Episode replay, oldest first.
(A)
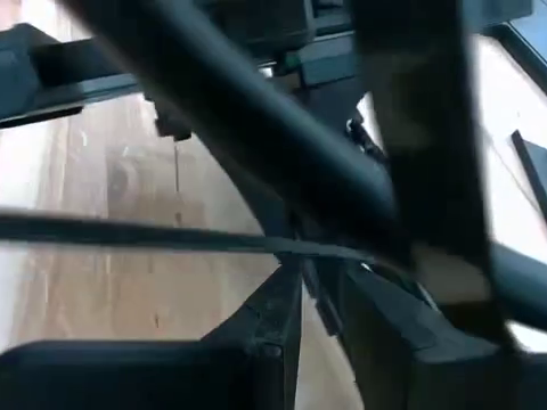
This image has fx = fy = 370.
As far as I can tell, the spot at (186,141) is 20.9 centimetres from the camera.
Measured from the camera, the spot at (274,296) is 7.7 centimetres away.
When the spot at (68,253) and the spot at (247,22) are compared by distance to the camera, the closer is the spot at (247,22).
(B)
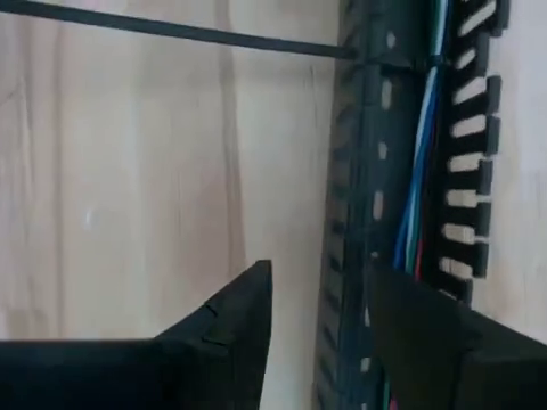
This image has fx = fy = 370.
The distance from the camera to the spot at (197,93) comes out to 16.4 centimetres.
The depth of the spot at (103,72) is 16.2 centimetres.
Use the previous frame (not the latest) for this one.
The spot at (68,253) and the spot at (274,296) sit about 11.3 centimetres from each other.
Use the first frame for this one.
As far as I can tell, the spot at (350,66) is 12.0 centimetres from the camera.
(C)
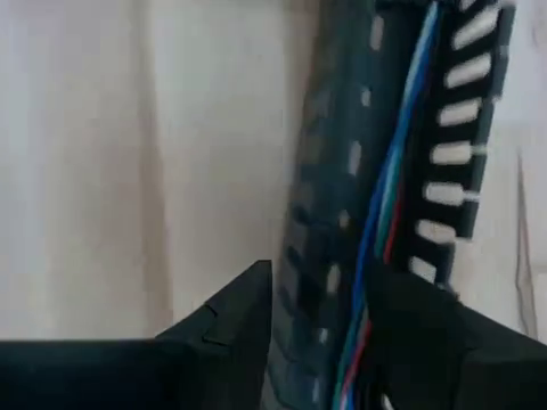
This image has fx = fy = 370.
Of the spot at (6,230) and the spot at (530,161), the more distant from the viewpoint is the spot at (530,161).
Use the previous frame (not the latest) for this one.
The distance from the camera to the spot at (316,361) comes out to 16.7 centimetres.
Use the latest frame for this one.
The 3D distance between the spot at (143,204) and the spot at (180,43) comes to 6.1 centimetres.
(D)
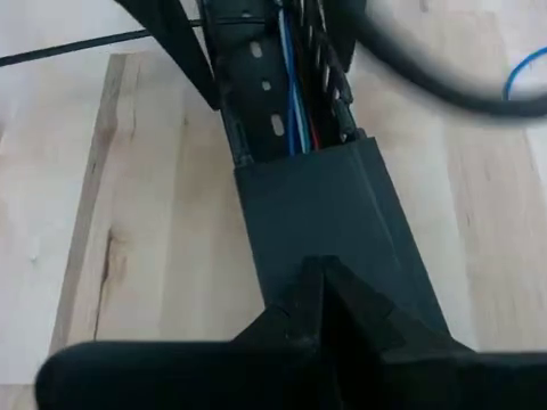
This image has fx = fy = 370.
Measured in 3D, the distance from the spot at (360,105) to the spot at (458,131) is 4.3 centimetres.
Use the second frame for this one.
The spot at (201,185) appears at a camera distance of 16.6 centimetres.
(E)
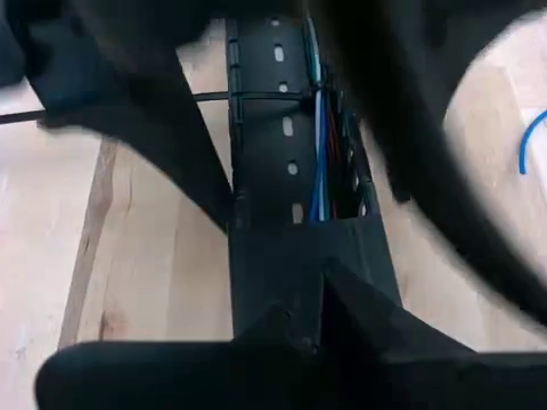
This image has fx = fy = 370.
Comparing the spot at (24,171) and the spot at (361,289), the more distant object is the spot at (24,171).
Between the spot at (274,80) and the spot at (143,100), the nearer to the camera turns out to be the spot at (143,100).
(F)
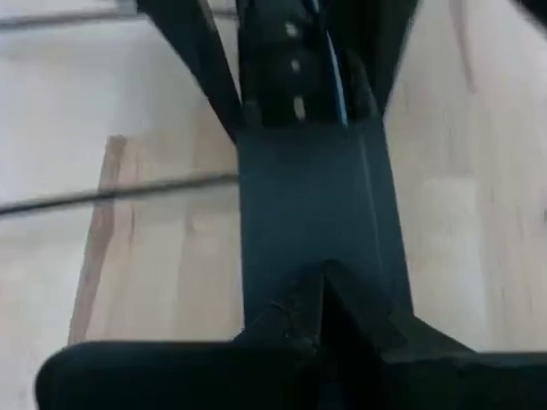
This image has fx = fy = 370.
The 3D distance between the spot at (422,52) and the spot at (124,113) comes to 13.4 centimetres.
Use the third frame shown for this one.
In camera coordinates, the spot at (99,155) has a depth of 13.7 centimetres.
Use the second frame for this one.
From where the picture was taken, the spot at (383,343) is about 9.0 centimetres away.
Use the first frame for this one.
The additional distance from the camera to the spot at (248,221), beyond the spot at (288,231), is 6.0 centimetres.
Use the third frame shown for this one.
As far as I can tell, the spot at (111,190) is 13.9 centimetres from the camera.
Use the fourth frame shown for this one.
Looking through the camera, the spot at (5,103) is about 16.7 centimetres away.
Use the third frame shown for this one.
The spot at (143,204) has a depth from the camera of 14.1 centimetres.
